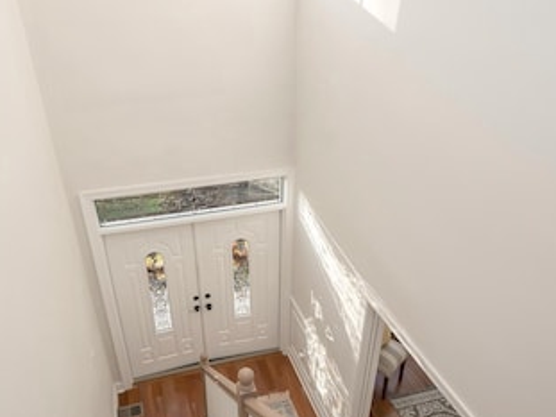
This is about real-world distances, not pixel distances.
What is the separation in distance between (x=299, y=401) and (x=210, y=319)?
123 centimetres

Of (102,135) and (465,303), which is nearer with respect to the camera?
(465,303)

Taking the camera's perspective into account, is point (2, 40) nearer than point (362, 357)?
Yes

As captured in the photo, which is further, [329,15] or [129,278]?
[129,278]

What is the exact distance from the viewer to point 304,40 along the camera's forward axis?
3.47 m

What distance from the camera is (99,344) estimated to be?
4.11 m

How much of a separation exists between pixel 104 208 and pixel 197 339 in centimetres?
179

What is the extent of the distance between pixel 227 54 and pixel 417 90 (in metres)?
1.75

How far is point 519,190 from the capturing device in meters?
1.71

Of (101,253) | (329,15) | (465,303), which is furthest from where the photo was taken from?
(101,253)

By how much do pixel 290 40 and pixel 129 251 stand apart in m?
2.26

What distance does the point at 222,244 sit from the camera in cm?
451

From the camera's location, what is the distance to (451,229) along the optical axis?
207 cm

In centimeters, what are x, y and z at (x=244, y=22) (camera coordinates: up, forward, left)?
(129, 345, 25)

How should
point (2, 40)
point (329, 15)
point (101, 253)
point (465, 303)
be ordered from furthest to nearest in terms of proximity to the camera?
point (101, 253)
point (329, 15)
point (2, 40)
point (465, 303)

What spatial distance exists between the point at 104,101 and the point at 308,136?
152 centimetres

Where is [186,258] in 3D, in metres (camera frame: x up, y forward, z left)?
(-0.49, 4.47, 0.89)

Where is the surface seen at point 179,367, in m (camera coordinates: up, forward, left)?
(-1.75, 4.97, 1.08)

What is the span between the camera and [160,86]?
3493 mm

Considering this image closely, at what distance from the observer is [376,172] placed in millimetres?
2668

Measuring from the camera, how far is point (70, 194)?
3.70 m

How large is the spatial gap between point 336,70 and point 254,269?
7.69 ft

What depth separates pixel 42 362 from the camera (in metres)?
2.40
